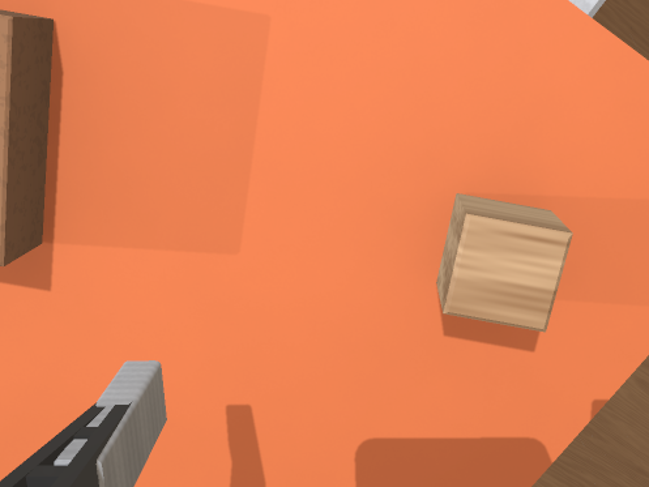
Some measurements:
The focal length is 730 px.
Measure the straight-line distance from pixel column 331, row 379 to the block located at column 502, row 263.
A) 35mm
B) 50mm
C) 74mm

C

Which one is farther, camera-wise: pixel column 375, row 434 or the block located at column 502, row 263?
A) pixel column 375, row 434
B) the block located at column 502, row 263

A

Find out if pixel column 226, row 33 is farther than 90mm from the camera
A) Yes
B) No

A

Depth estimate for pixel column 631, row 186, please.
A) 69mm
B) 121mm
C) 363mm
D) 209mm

D

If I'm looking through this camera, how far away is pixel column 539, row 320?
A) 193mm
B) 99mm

A

